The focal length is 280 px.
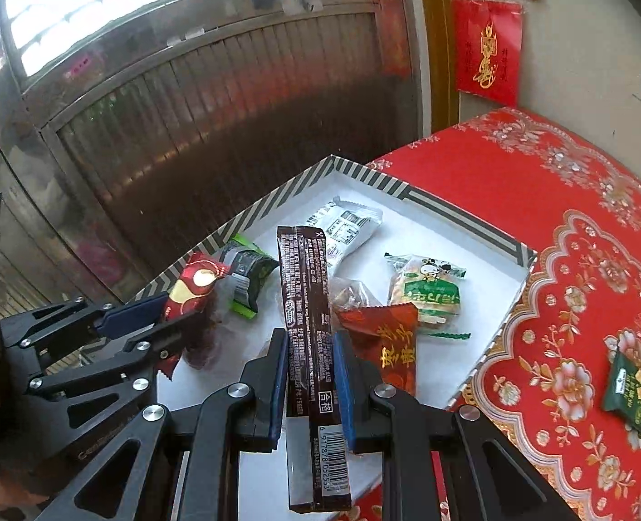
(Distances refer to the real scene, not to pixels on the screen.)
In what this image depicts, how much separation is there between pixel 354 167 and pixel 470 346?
196 mm

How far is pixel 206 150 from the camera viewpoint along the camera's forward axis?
40.9 centimetres

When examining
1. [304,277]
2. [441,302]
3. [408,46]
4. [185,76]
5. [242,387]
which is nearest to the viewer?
[242,387]

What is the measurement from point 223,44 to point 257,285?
0.377 meters

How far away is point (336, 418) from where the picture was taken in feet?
0.332

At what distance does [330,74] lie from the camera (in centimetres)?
44.1

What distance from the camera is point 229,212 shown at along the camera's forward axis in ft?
1.648

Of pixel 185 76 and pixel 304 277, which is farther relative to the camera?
pixel 185 76

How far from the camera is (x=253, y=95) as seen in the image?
0.397 meters

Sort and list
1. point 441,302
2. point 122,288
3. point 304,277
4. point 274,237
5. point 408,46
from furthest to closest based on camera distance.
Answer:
point 408,46 > point 122,288 > point 274,237 > point 441,302 > point 304,277

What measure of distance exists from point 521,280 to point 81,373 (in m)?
0.281

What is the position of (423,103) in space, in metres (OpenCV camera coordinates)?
(0.259, -0.393, 0.585)

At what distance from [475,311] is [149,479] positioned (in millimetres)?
206

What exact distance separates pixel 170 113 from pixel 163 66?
0.262ft

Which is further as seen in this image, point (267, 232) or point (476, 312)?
point (267, 232)

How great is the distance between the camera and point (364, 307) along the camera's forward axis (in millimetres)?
151

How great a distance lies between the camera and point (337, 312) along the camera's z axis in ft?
0.480

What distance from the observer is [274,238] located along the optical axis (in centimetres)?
25.7

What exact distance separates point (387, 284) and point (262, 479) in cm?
16.3

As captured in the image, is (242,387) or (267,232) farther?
(267,232)

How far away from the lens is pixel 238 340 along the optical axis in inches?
7.78

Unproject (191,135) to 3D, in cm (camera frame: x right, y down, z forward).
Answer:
(-20.2, -20.1, 37.8)

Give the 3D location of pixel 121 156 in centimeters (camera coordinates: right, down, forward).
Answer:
(-29.9, -16.2, 32.5)
